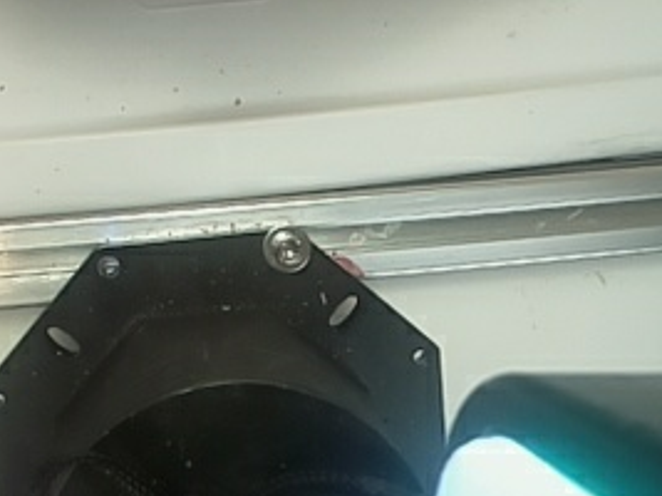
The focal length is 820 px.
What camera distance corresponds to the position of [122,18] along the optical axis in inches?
10.03

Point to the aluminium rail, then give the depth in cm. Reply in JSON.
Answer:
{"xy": [544, 219], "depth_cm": 28.6}

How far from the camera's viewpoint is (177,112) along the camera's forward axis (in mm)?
260

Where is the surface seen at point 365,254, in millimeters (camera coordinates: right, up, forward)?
(11, -2, 275)

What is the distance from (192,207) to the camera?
26.5 cm

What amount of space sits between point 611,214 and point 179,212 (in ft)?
0.46

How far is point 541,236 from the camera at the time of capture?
286 millimetres

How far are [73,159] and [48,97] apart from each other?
22 millimetres

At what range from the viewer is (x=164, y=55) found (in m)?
0.26

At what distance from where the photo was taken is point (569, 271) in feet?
0.96

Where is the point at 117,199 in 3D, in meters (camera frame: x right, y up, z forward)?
(-0.067, 0.015, 0.258)

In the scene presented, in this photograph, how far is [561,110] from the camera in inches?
11.18

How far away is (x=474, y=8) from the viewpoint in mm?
276

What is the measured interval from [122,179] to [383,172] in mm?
83

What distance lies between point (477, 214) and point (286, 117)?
0.07m

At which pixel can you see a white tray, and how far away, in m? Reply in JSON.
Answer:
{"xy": [226, 83], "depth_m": 0.263}
